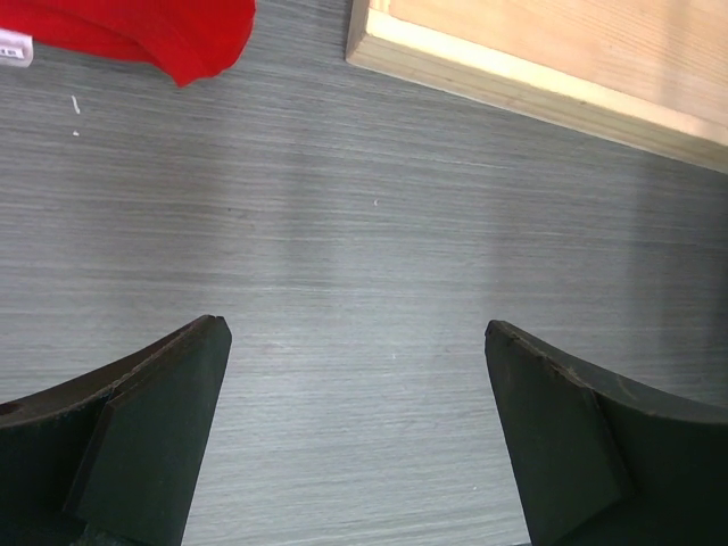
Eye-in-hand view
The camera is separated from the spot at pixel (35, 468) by 6.2 cm.
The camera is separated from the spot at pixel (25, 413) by 7.0 cm.
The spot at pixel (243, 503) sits 32.5 cm from the camera.
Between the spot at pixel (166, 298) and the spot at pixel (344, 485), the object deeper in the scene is the spot at pixel (344, 485).
